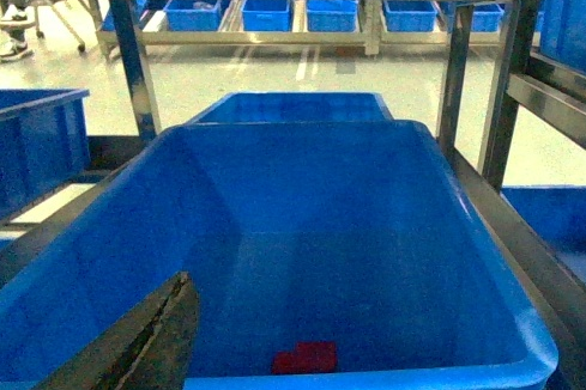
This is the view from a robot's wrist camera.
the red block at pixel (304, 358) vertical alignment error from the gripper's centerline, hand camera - down: 28.3 cm
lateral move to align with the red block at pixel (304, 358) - left: 5.4 cm
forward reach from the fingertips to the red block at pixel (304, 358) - 22.1 cm
